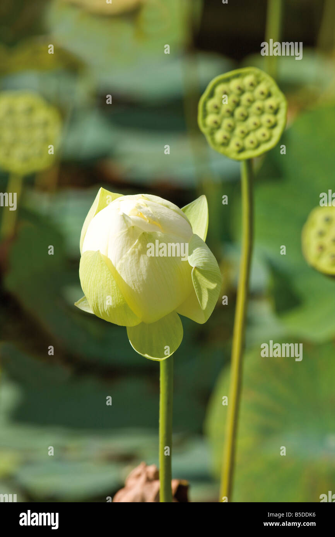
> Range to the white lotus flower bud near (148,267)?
62.8 cm
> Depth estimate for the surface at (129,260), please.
63.1 cm
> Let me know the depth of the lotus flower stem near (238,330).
80.0 cm
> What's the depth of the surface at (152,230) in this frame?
63.7 cm
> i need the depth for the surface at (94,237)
64.3 cm
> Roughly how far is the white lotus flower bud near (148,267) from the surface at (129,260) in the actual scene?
1.8 cm
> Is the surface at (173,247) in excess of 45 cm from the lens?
yes
